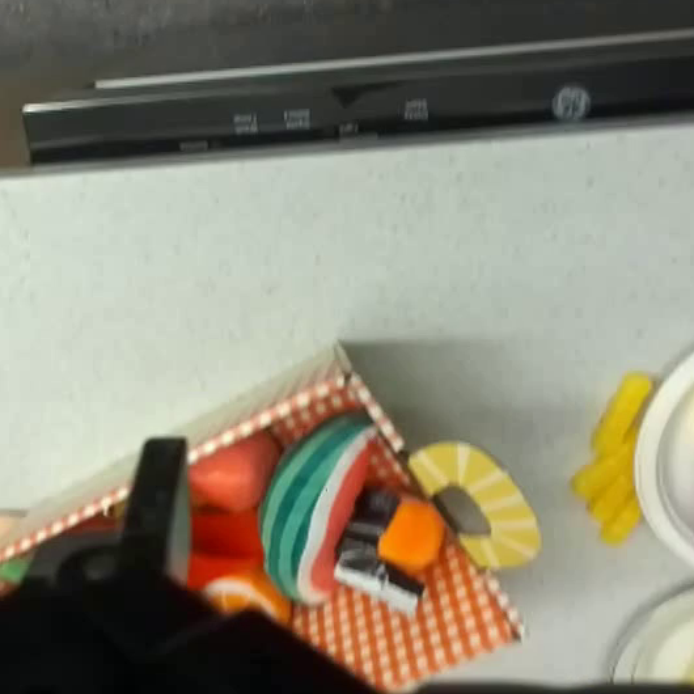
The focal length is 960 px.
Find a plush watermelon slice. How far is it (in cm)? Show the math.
Pixel: (303, 512)
Edges: (270, 484), (353, 516)
Size in the image = √((353 - 270)² + (516 - 484)²) = 89 px
True size ≈ 5.0 cm
Depth = focal length × true size / size in the image = 960 × 5.0 / 89 = 53.9 cm
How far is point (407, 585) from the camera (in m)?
0.525
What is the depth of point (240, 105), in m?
0.563
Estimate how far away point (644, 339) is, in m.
0.534
